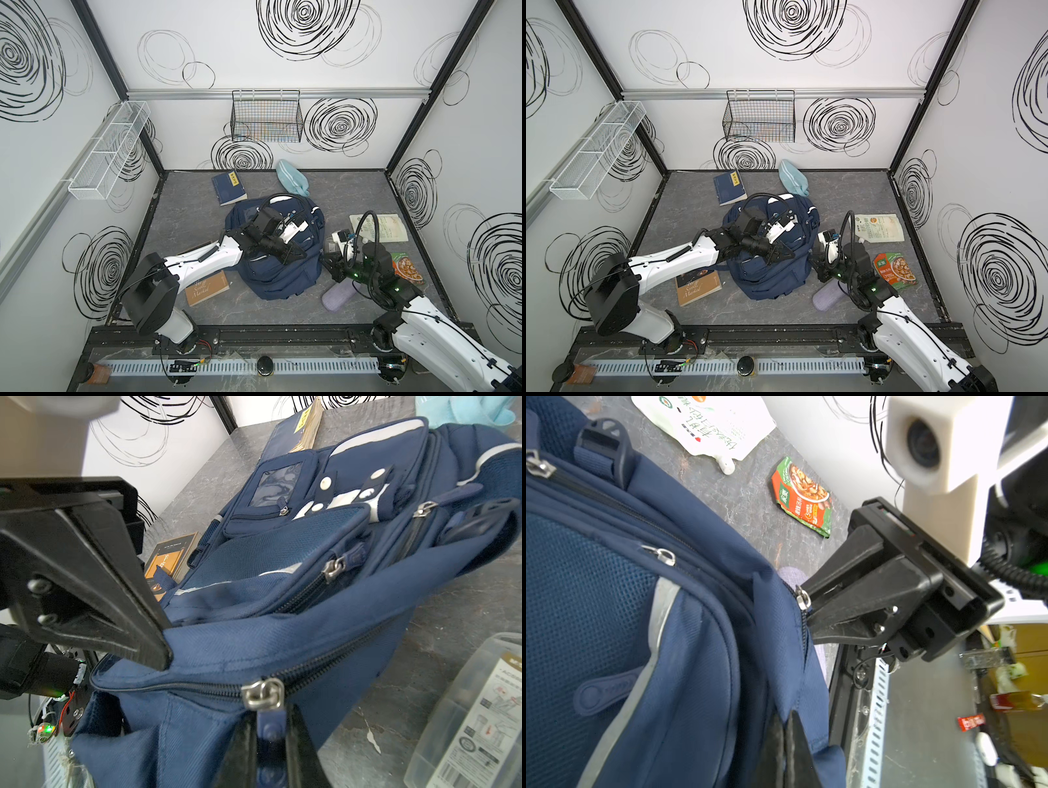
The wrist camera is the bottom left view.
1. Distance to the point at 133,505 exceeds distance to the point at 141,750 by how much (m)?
Approximately 0.041 m
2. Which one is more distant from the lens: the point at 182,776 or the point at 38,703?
The point at 38,703
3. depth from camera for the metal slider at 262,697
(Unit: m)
Approximately 0.073 m
